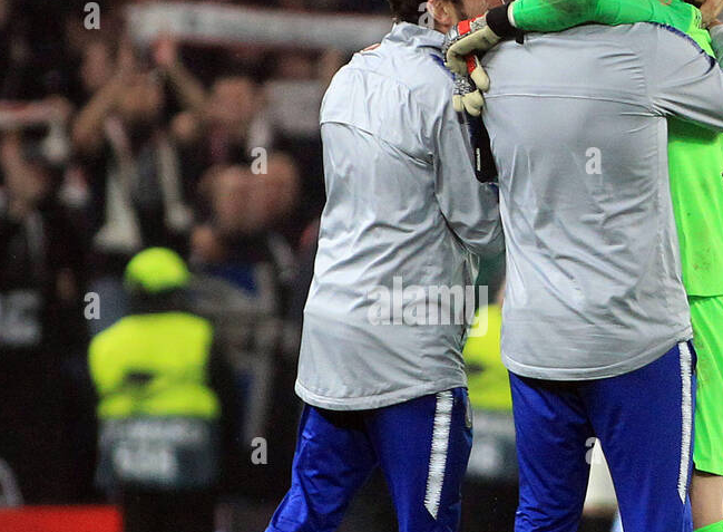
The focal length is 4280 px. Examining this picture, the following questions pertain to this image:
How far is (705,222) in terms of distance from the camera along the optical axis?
409 inches

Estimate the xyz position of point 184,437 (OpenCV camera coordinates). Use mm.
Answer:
(-763, 739, 18424)

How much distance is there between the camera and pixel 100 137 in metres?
23.1

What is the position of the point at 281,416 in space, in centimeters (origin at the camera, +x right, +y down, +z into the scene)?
(-39, 73, 2073)

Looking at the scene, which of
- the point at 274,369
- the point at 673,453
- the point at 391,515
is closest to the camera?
the point at 673,453

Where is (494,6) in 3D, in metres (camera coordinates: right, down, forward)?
(0.31, -0.61, 10.14)

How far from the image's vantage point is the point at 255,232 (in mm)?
21426

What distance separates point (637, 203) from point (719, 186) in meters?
0.87

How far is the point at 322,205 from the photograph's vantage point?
2343cm

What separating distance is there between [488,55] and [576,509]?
1063 mm

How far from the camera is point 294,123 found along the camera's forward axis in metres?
23.8

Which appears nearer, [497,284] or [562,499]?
[562,499]

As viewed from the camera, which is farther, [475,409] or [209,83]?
[209,83]

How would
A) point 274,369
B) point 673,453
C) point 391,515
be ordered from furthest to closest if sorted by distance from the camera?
point 274,369
point 391,515
point 673,453

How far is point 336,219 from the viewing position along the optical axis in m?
10.2

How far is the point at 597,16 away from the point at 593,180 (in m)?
0.37

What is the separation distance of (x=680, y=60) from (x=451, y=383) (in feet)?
3.29

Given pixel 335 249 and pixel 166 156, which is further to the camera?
pixel 166 156

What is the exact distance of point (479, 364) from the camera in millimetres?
18208

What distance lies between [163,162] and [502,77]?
13313mm

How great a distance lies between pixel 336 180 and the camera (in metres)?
10.2

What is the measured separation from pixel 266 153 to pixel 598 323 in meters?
13.0

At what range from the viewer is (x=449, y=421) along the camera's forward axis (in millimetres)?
10047
